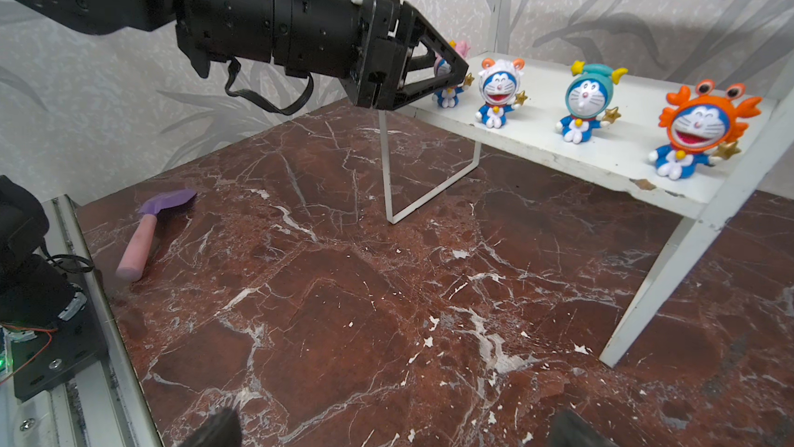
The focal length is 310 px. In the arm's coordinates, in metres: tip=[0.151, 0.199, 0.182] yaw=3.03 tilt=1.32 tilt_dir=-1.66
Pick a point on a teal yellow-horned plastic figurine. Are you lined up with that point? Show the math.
Teal yellow-horned plastic figurine: pixel (589, 94)
Where the gripper would land, going straight down: below the image
Offset right in the image ≈ 0.142 m
Offset up in the image ≈ 0.186 m
Image right, in the arm's axes = (cos(yaw), sin(yaw)) = (cos(3.03), sin(3.03)) = (-0.994, 0.111)
Image up, in the arm's axes = (-sin(yaw), cos(yaw)) = (-0.111, -0.994)
Move = offset right × image right + offset up × image up = 0.142 × (-0.994, 0.111) + 0.186 × (-0.111, -0.994) = (-0.162, -0.169) m
New position = tip + move = (0.151, 0.199) + (-0.162, -0.169) = (-0.011, 0.030) m
Length of the move = √((-0.162)² + (-0.169)²) = 0.234 m
Lined up (within 0.02 m)? 0.234 ≥ 0.02, so no
